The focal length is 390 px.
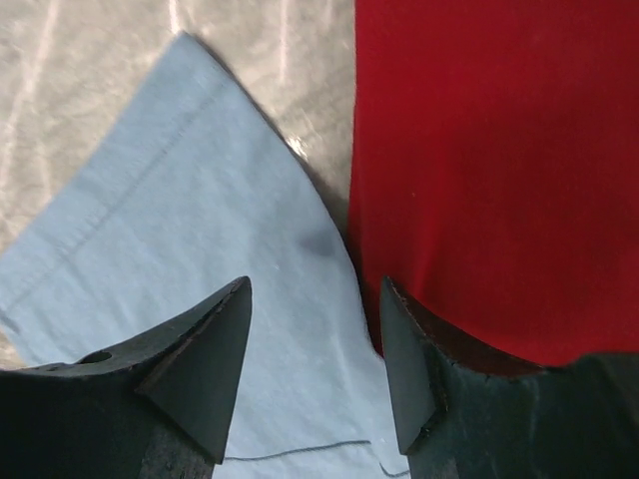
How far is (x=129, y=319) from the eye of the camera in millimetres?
202

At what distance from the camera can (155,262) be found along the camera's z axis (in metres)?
0.19

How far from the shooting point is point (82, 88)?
0.17 m

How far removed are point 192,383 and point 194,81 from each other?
12.3 centimetres

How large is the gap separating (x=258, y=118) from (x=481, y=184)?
0.09 m

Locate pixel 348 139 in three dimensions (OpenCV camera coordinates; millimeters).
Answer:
(9, -39, 157)

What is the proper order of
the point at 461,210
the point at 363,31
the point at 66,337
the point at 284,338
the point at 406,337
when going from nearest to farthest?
the point at 406,337, the point at 363,31, the point at 461,210, the point at 284,338, the point at 66,337

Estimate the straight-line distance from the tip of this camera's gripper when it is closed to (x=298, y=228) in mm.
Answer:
33

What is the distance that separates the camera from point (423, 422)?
7.7 cm

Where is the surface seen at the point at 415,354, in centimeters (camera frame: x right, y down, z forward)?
(1.9, 2.6, 8.5)

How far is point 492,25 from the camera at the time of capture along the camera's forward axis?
11.8 cm

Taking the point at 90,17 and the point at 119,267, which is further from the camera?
the point at 119,267

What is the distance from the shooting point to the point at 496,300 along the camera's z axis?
153 mm

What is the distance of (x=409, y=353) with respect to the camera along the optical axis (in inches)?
3.61

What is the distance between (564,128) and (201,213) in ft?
0.48

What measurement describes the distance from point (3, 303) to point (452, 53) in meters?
0.25

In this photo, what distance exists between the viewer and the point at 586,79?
0.393 ft

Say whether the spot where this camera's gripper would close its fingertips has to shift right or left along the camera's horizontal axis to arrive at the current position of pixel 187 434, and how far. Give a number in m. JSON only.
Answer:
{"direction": "left", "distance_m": 0.025}

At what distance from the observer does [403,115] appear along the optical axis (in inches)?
5.27

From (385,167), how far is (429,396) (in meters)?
0.09

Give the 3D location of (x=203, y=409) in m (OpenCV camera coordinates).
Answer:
(-0.030, 0.041, 0.094)

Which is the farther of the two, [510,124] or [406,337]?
[510,124]

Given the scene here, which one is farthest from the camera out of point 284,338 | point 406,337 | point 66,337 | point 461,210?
point 66,337

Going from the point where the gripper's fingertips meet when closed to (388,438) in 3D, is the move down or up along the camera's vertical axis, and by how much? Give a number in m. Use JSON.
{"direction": "down", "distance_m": 0.085}

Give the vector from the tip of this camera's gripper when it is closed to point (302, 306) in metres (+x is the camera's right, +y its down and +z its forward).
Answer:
(-0.007, 0.014, 0.035)

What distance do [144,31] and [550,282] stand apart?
0.19 metres
